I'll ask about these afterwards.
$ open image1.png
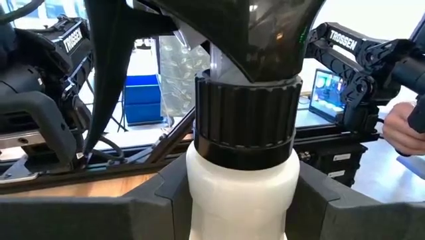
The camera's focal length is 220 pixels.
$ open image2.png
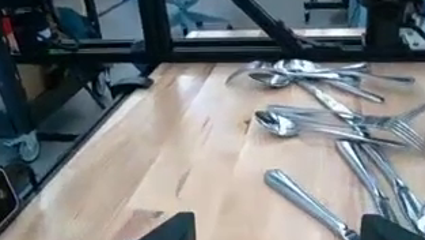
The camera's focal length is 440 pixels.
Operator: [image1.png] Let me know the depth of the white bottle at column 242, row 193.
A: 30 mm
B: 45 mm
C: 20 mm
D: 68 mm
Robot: D
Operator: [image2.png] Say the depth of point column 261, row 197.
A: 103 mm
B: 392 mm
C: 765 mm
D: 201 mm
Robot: B
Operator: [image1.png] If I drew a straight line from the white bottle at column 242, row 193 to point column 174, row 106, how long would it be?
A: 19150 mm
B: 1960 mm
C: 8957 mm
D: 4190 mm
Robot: B
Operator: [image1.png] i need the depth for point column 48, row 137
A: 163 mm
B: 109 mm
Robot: A
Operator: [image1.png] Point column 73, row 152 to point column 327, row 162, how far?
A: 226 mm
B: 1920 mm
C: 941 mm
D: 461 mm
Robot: D
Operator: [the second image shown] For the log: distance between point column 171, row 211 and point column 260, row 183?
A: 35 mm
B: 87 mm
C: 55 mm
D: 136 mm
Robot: B
